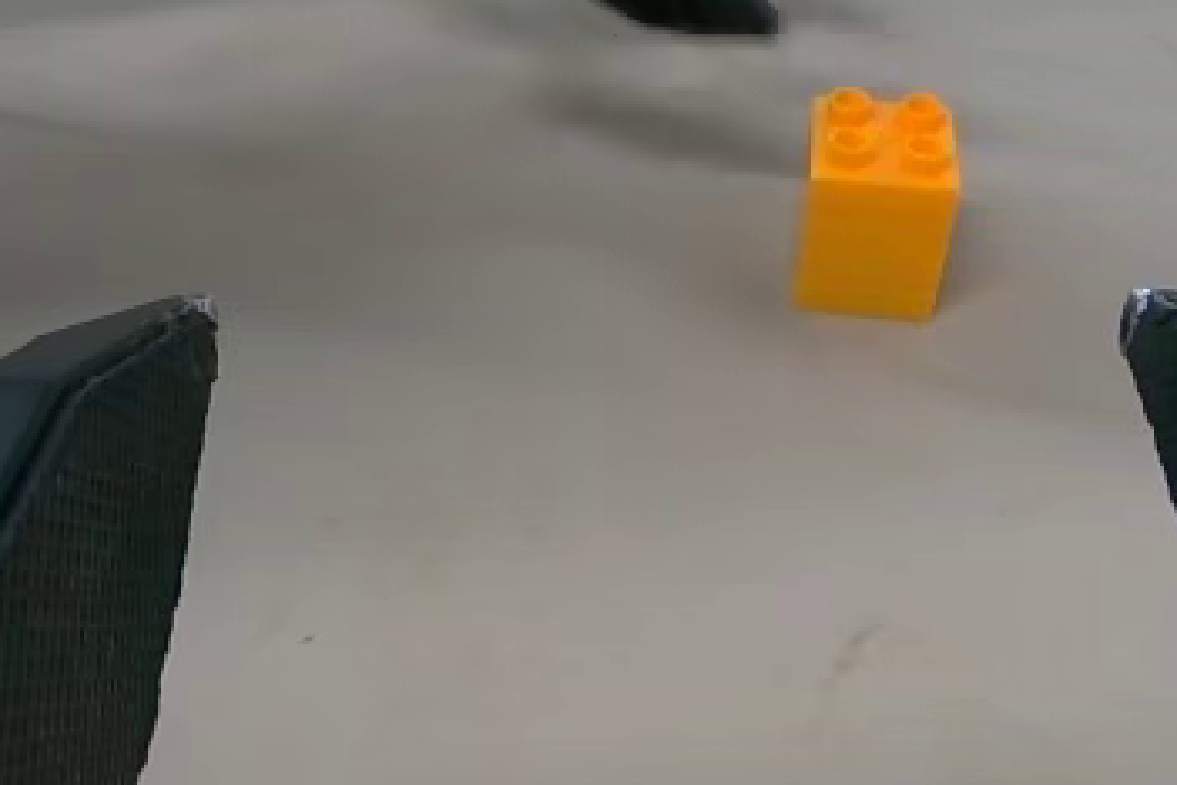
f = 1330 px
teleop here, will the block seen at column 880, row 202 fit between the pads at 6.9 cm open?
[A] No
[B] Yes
B
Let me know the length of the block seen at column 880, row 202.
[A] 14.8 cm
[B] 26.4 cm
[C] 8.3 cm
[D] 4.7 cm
D
